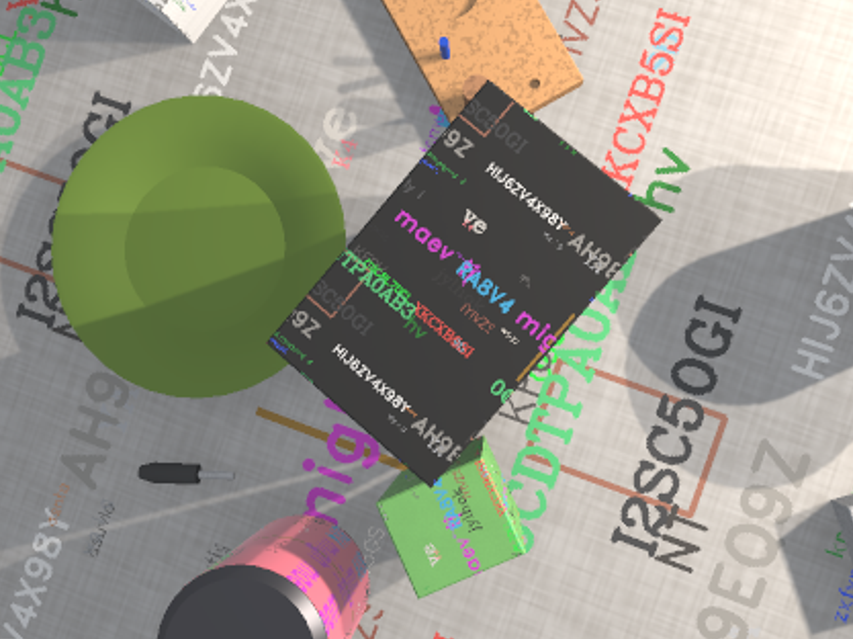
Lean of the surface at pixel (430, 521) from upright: 90°
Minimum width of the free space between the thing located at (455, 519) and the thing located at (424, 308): 0.5 centimetres
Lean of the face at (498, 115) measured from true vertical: 90°
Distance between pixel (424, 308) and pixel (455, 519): 11.1 centimetres
